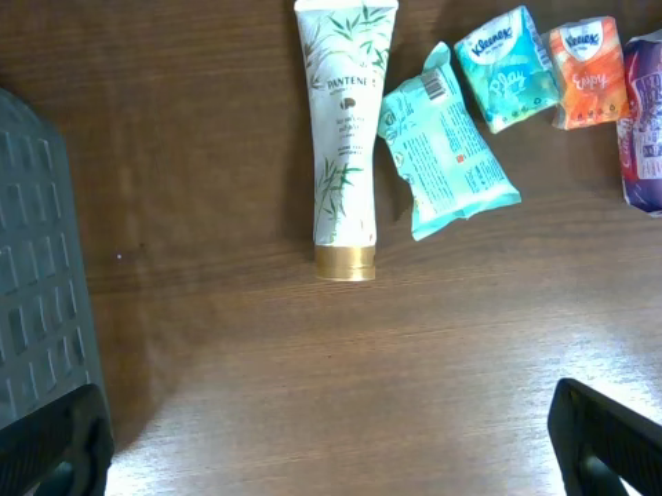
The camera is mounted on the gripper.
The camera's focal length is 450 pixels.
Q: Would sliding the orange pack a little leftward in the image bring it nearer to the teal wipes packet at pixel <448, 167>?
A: yes
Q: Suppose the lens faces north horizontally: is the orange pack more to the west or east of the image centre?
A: east
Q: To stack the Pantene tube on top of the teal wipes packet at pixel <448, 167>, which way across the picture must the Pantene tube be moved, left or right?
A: right
